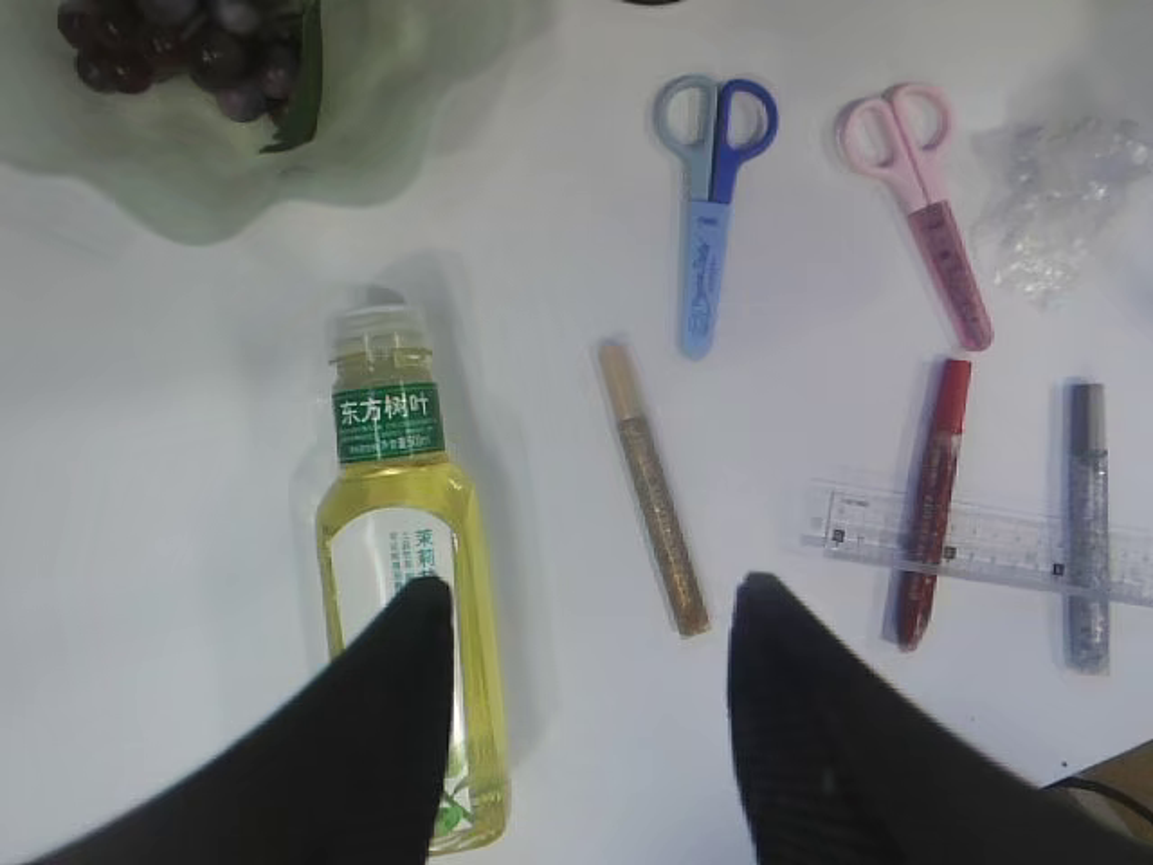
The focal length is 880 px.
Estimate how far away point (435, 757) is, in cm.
10.6
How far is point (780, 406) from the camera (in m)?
0.393
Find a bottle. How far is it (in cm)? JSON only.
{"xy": [399, 518], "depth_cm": 31.8}
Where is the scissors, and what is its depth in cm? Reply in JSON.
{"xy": [710, 161], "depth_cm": 38.7}
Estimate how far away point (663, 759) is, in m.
0.385
